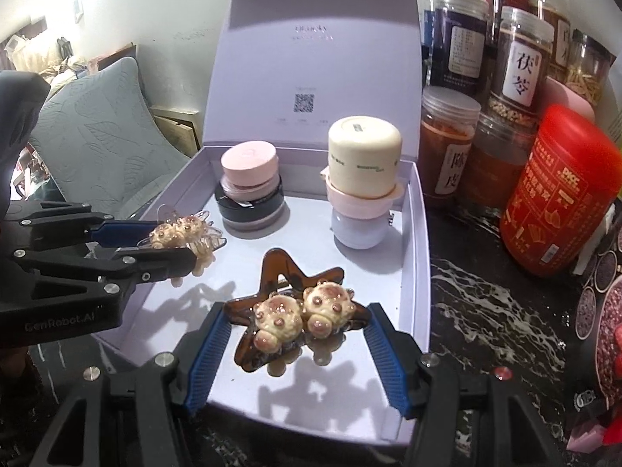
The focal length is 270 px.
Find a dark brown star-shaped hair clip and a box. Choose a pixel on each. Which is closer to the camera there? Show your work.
Dark brown star-shaped hair clip: pixel (294, 309), depth: about 9.4 cm
Box: pixel (321, 42), depth: about 21.3 cm
Comparison: 9.4 < 21.3
Closer: dark brown star-shaped hair clip
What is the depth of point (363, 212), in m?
0.19
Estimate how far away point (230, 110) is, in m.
0.25
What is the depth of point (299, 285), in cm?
11.5
